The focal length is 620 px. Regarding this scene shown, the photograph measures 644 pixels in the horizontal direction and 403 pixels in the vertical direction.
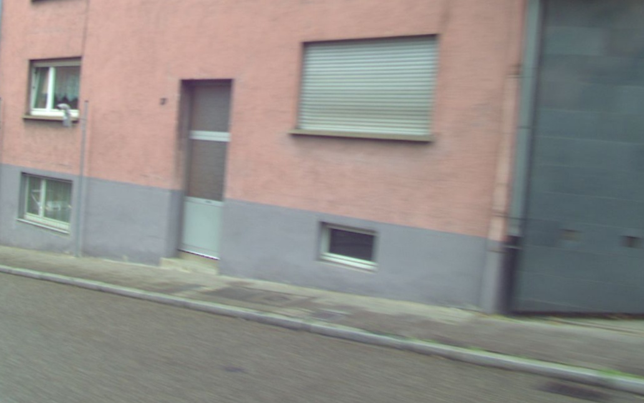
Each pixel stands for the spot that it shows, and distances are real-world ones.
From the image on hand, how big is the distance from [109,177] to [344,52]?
219 inches

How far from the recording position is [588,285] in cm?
771

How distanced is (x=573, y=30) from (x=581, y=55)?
0.93 ft

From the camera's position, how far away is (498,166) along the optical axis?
8.08 meters

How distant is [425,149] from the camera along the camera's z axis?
8.55m

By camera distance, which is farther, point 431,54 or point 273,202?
point 273,202

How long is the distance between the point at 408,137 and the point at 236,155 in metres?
3.03

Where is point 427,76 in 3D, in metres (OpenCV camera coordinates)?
(1.36, -1.62, 8.63)

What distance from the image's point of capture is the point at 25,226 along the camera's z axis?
13701mm

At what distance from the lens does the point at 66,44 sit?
12.8 m

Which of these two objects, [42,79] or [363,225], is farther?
[42,79]

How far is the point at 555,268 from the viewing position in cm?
780

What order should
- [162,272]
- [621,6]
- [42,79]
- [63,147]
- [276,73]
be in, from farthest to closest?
[42,79]
[63,147]
[162,272]
[276,73]
[621,6]

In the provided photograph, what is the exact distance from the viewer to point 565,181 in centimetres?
774

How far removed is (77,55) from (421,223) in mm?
8400

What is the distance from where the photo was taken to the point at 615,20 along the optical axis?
24.8 feet

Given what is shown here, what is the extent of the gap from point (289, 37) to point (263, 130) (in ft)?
4.84

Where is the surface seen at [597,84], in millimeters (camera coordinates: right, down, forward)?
(3010, -1288, 7603)

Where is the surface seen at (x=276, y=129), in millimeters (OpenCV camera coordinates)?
(-736, -1108, 9806)

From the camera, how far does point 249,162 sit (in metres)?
10.1

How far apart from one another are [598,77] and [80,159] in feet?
31.4

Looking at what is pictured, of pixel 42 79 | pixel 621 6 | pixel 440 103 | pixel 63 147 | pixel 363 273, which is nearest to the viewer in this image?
pixel 621 6

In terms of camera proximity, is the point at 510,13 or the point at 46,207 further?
the point at 46,207
